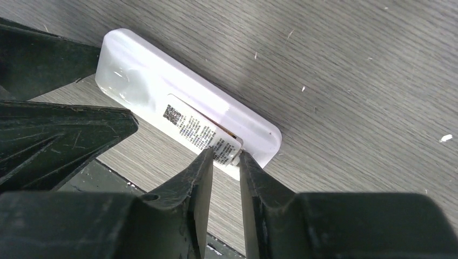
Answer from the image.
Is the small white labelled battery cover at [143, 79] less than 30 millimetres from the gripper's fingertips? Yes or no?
no
